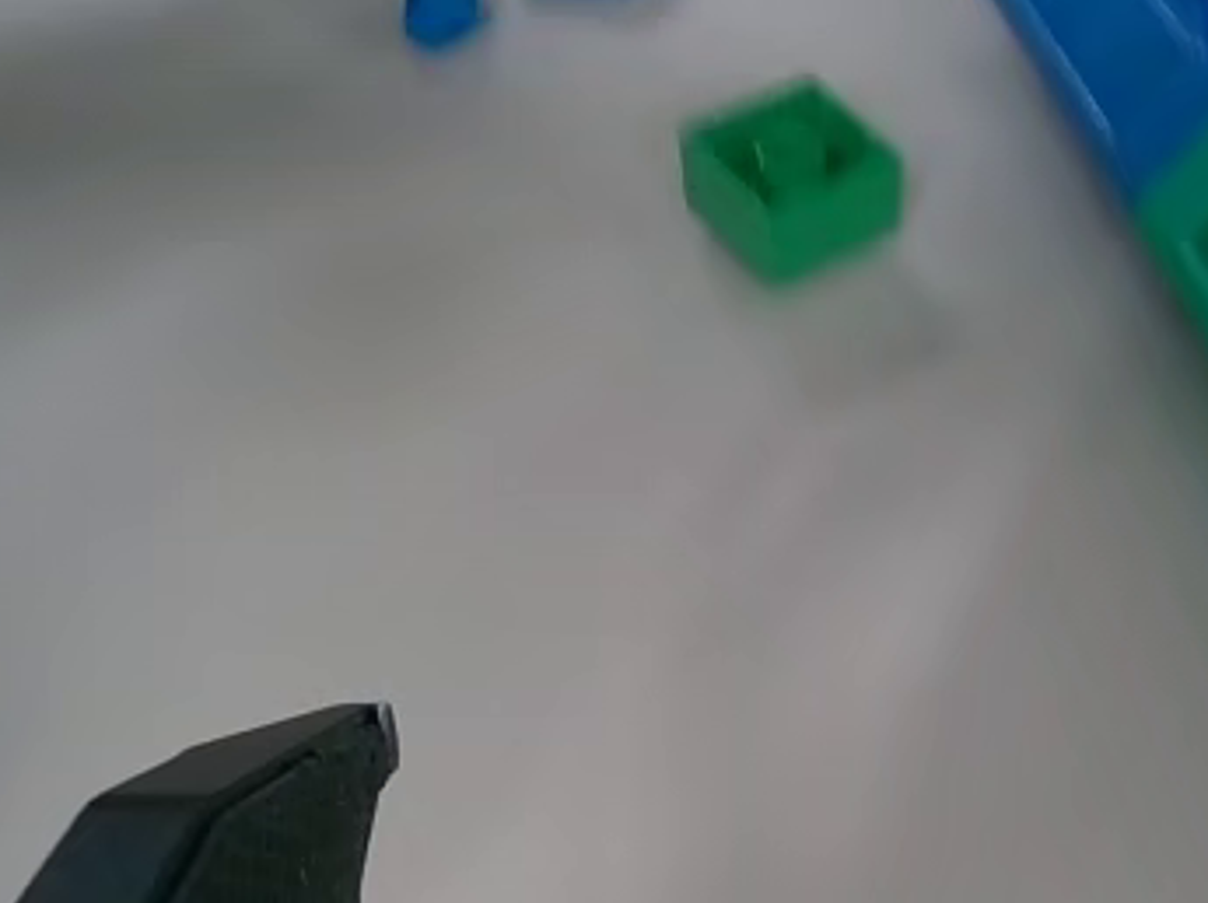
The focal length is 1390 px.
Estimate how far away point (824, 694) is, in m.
0.218
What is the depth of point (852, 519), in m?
0.238
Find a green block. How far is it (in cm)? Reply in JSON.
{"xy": [793, 176], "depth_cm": 26.4}
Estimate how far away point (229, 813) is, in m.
0.073
